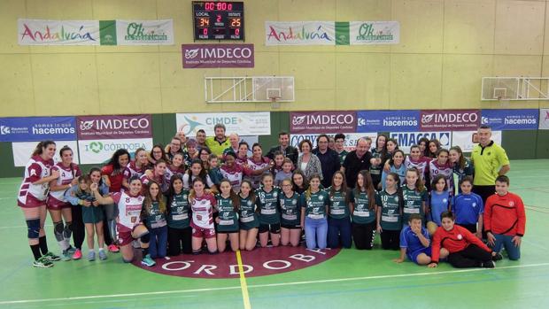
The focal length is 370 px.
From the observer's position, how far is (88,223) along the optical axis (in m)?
5.57

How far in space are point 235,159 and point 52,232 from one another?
13.1 feet

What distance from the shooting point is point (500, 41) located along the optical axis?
1509 centimetres

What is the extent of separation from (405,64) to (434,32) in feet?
5.74

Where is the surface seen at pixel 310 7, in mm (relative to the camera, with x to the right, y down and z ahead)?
(1362, -5584, 13930)

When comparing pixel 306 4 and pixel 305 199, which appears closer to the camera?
pixel 305 199

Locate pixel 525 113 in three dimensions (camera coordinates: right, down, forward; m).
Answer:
(10.57, -1.72, 15.45)

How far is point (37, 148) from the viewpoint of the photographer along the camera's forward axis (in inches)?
211

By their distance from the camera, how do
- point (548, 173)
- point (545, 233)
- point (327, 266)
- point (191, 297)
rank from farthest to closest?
point (548, 173) > point (545, 233) > point (327, 266) > point (191, 297)

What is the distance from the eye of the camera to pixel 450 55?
1490 centimetres

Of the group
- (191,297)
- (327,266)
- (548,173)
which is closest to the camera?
(191,297)

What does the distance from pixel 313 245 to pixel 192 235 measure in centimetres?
194

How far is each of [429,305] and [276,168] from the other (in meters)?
3.47

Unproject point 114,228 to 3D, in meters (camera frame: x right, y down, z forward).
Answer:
(-2.68, 1.25, 6.14)

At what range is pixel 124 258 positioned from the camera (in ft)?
18.1

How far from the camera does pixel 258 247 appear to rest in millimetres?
6121

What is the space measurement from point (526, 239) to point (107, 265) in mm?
6838

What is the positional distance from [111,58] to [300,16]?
7151 mm

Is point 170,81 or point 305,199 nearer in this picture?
point 305,199

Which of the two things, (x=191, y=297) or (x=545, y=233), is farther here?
(x=545, y=233)

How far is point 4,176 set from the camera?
43.6 feet

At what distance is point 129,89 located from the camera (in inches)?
528

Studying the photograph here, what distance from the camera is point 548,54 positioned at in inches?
609
